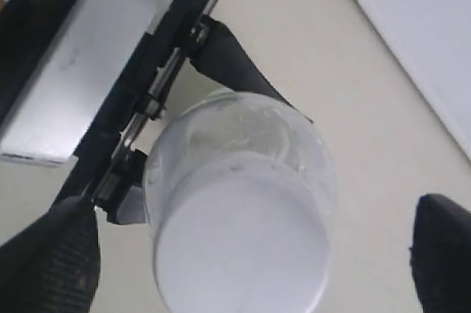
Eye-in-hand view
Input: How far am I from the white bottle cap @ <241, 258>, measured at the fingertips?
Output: The fingertips are 0.009 metres from the white bottle cap @ <241, 258>.
